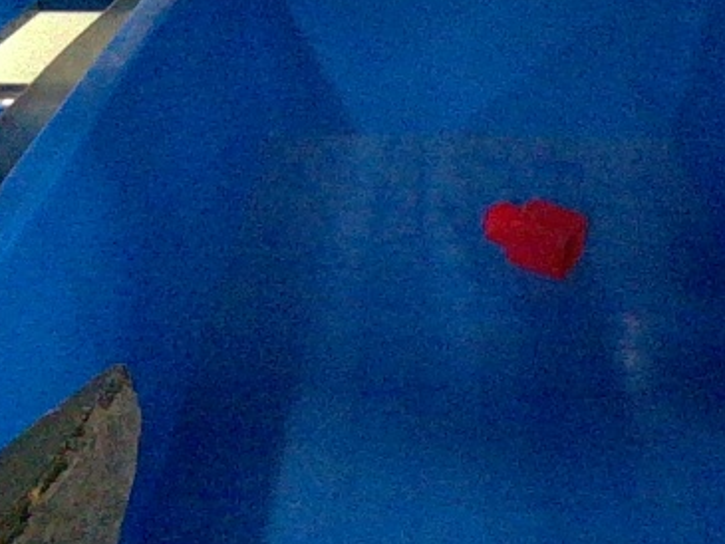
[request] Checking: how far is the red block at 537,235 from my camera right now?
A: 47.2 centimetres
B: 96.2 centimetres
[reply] A: 47.2 centimetres
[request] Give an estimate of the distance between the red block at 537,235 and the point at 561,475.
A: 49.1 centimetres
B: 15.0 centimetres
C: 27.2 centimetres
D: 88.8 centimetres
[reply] B: 15.0 centimetres
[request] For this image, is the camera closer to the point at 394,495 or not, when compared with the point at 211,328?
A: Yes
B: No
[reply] A: Yes
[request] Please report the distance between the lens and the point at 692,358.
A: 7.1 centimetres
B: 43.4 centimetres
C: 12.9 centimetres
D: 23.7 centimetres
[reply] B: 43.4 centimetres
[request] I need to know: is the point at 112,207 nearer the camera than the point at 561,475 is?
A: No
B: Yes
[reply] B: Yes
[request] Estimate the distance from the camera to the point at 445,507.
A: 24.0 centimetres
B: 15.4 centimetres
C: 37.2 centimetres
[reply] C: 37.2 centimetres
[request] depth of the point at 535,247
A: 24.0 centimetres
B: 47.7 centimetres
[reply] B: 47.7 centimetres
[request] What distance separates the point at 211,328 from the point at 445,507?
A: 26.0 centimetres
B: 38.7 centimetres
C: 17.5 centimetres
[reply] C: 17.5 centimetres
